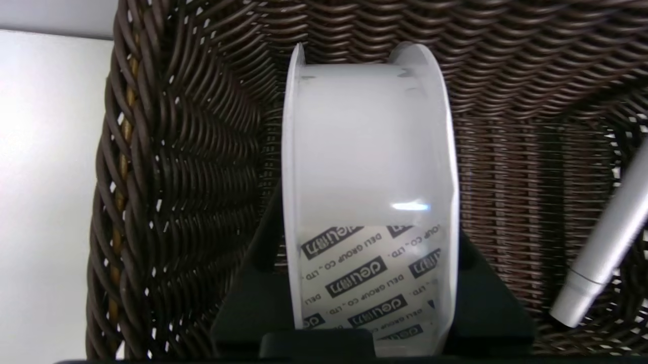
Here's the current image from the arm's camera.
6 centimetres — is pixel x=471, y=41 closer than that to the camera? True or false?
False
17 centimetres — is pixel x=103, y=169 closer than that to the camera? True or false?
True
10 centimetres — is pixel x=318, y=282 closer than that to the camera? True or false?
True
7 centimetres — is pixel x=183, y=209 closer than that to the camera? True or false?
False
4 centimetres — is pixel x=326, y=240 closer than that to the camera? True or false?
False
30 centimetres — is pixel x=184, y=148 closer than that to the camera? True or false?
True
